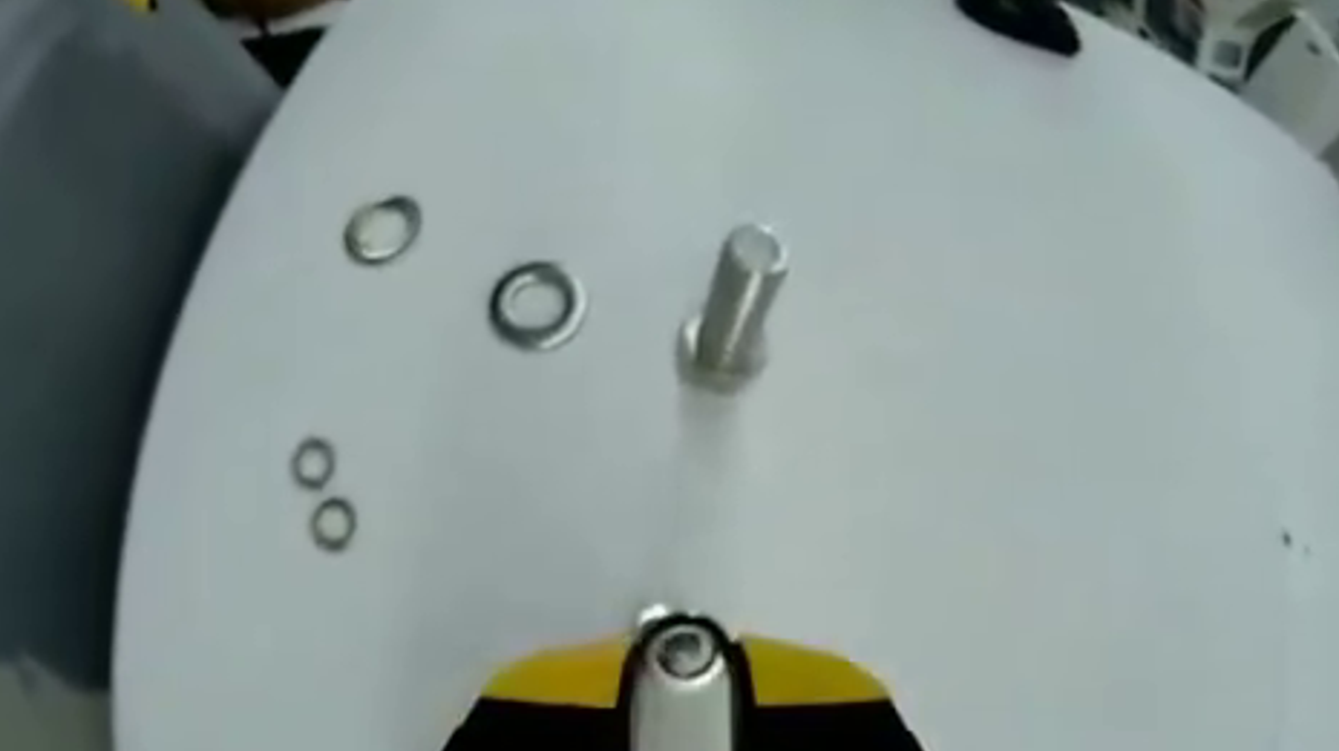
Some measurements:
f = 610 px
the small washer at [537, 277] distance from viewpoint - 9in
